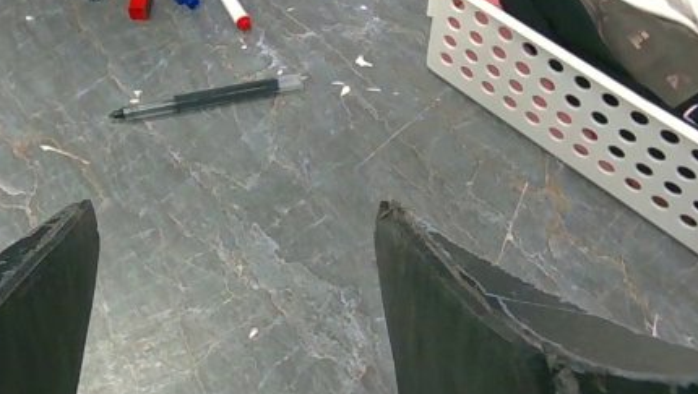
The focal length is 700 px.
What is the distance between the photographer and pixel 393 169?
0.403 metres

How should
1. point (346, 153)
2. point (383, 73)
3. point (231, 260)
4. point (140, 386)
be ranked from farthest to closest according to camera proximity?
point (383, 73), point (346, 153), point (231, 260), point (140, 386)

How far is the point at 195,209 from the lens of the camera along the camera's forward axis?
38.3 centimetres

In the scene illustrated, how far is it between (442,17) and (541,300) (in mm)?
308

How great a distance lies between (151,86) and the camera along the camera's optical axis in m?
0.422

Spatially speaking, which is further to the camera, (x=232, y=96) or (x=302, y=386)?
(x=232, y=96)

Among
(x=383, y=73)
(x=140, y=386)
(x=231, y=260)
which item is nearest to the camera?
(x=140, y=386)

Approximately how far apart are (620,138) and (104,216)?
26.9 centimetres

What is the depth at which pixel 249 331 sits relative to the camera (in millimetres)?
353

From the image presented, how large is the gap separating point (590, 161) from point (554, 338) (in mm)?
322

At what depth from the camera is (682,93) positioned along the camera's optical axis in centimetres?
34.0

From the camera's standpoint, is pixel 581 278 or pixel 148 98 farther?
pixel 148 98

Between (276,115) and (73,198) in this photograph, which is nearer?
(73,198)

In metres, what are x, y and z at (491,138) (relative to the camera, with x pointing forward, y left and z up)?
(0.417, -0.080, 0.034)

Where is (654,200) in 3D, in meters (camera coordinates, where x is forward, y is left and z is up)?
(0.379, -0.151, 0.000)

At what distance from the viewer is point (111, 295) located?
1.167 ft

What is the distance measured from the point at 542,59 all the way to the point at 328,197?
131mm

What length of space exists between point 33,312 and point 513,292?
69 millimetres

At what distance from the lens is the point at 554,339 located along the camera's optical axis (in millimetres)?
84

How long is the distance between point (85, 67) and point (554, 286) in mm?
302

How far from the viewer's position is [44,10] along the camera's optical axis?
44.6 cm

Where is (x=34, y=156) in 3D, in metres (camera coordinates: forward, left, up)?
(0.393, 0.186, 0.023)

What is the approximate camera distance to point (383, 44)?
447 millimetres
